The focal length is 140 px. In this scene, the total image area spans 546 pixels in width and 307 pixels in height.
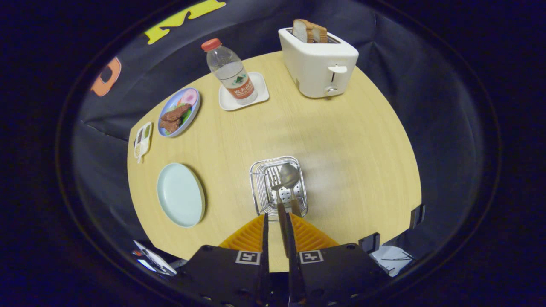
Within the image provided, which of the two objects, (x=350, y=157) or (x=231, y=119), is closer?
(x=350, y=157)

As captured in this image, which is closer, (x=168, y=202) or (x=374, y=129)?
(x=374, y=129)

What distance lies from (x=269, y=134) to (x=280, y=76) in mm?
221

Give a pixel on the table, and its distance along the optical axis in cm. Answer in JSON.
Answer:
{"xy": [341, 171], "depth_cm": 27.6}

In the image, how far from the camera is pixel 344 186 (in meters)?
0.268

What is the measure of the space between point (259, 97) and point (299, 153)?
0.200 meters

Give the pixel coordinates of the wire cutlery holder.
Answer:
(261,185)

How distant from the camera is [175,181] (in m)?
0.321

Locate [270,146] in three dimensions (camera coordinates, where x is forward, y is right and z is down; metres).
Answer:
(0.313, -0.016, -0.025)

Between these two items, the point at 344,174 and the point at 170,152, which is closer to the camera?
the point at 344,174

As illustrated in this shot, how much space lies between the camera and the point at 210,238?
28.5 centimetres

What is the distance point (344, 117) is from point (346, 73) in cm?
13.2

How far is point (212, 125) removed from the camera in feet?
1.137

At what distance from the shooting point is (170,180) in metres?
0.321

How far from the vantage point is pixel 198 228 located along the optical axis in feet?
0.967

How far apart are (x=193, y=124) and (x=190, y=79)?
389 millimetres

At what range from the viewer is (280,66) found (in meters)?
0.358

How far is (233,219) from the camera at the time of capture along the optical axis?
291 millimetres

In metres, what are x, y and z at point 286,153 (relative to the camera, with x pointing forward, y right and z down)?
(0.303, 0.020, -0.006)
